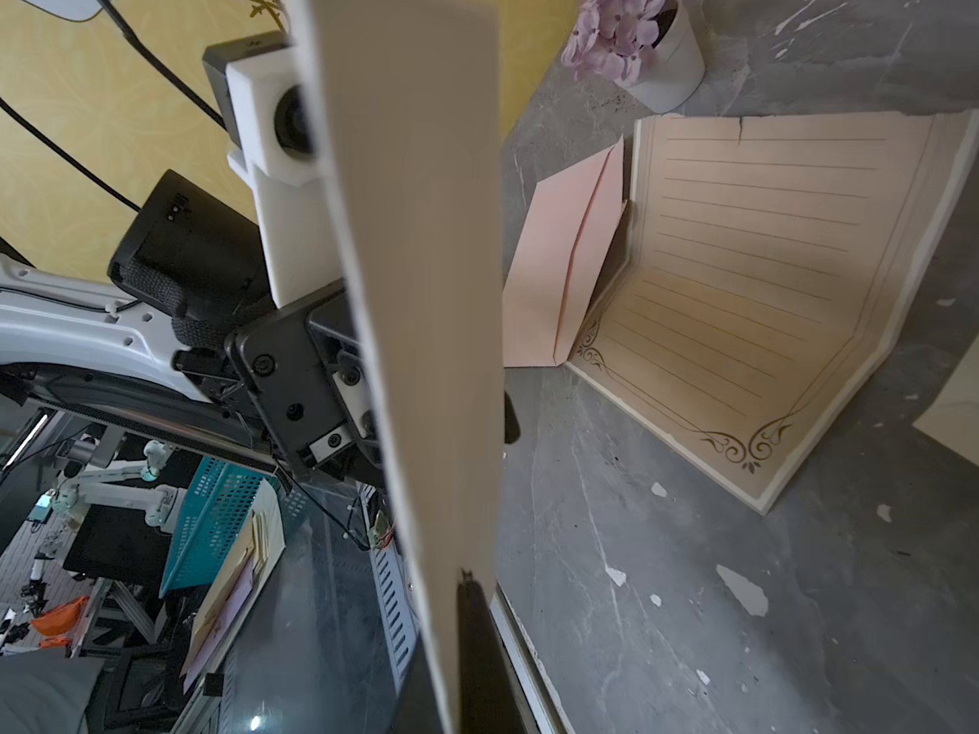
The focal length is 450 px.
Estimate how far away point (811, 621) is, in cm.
19.9
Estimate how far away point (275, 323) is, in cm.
15.6
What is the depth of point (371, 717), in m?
0.387
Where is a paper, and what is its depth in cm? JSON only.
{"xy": [574, 213], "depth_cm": 44.8}
